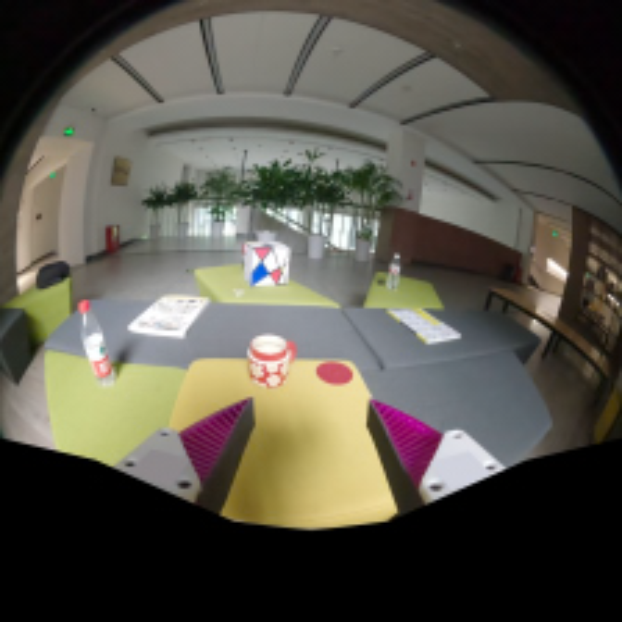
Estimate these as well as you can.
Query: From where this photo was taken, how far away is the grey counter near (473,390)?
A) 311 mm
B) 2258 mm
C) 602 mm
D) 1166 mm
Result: C)
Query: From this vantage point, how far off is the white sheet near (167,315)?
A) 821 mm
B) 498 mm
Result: A)
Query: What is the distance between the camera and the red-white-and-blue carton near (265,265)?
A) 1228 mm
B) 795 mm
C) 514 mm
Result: A)
